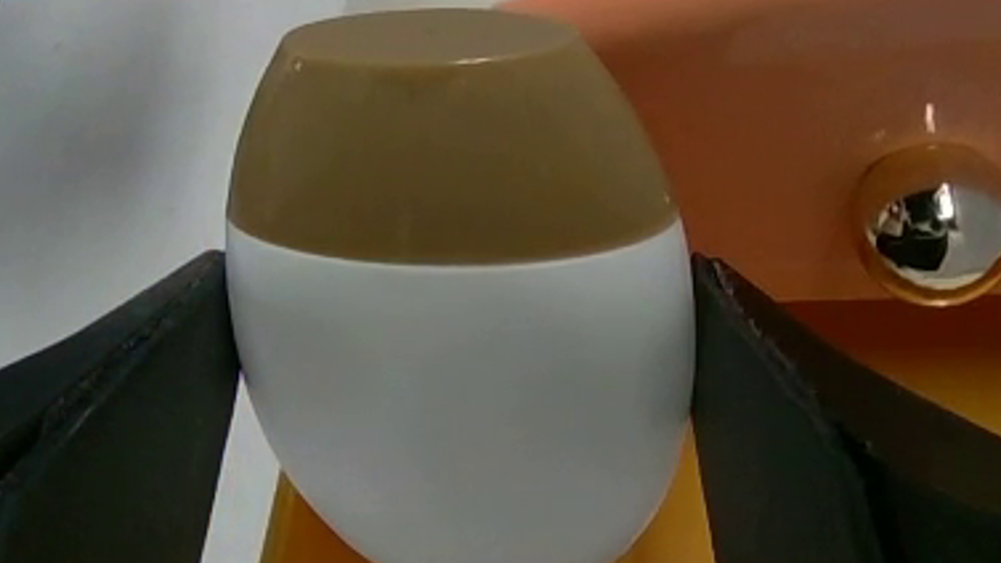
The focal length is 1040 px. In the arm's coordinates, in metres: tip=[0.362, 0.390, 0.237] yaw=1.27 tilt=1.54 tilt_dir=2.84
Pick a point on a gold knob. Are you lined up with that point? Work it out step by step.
Gold knob: pixel (933, 227)
Where the gripper would land if lowered straight down: (466, 283)
Offset right in the image ≈ 0.065 m
Offset up in the image ≈ 0.002 m
Image right, in the arm's axes = (cos(yaw), sin(yaw)) = (cos(1.27), sin(1.27)) = (0.296, 0.955)
Image up, in the arm's axes = (-sin(yaw), cos(yaw)) = (-0.955, 0.296)
Move = offset right * image right + offset up * image up = 0.065 * (0.296, 0.955) + 0.002 * (-0.955, 0.296) = (0.017, 0.063) m
Target = tip + move = (0.362, 0.390) + (0.017, 0.063) = (0.379, 0.453) m
Length of the move = sqrt(0.017^2 + 0.063^2) = 0.065 m
Lined up (within 0.02 m)? 0.065 >= 0.02, so no
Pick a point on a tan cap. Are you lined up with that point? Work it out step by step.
Tan cap: pixel (452, 158)
Where the gripper would land if lowered straight down: (466, 283)
Offset right in the image ≈ 0.007 m
Offset up in the image ≈ -0.008 m, after correcting for the viewing angle (in raw pixels, the point is above the landing spot)
Image right, in the arm's axes = (cos(yaw), sin(yaw)) = (cos(1.27), sin(1.27)) = (0.296, 0.955)
Image up, in the arm's axes = (-sin(yaw), cos(yaw)) = (-0.955, 0.296)
Move = offset right * image right + offset up * image up = 0.007 * (0.296, 0.955) + (-0.008) * (-0.955, 0.296) = (0.010, 0.004) m
Target = tip + move = (0.362, 0.390) + (0.010, 0.004) = (0.372, 0.394) m
Length of the move = sqrt(0.010^2 + 0.004^2) = 0.011 m
Lined up (within 0.02 m)? 0.011 < 0.02, so yes
